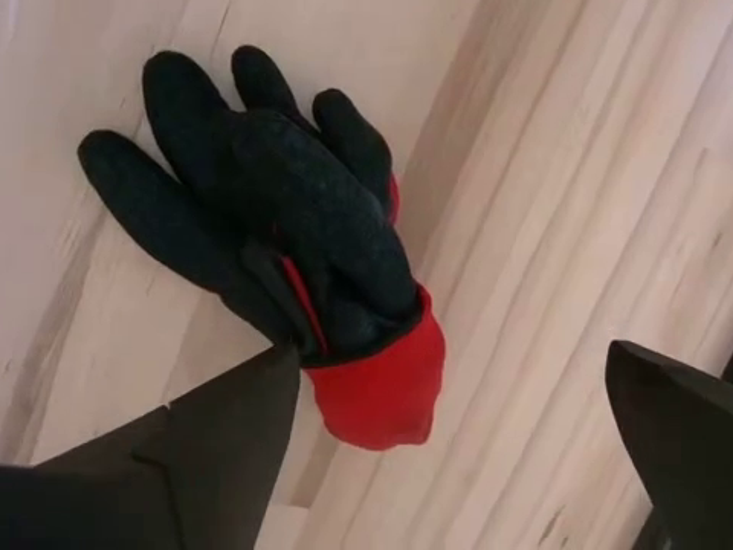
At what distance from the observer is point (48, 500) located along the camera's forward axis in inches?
1.71

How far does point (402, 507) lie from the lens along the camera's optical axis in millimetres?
282

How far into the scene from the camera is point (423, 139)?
0.237 m

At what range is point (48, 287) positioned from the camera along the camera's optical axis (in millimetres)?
213

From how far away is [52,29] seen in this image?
19.4 centimetres

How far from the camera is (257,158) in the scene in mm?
162

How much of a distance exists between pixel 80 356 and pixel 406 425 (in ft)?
0.471

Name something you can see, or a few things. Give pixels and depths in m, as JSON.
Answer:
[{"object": "red cuff", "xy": [377, 394], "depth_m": 0.200}]

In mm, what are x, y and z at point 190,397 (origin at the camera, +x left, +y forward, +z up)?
(26, 77, -19)

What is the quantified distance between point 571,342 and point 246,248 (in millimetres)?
201

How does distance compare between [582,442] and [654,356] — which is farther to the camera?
[582,442]

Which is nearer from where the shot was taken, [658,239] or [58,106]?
[58,106]

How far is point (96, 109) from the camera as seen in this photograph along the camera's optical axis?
0.666 feet

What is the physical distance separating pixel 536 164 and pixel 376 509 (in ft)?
0.688

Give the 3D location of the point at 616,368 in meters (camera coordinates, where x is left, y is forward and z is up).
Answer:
(-0.053, 0.100, -0.020)

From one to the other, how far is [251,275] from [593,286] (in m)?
0.199

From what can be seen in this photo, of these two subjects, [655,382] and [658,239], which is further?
[658,239]

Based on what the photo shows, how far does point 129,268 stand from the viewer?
219 millimetres
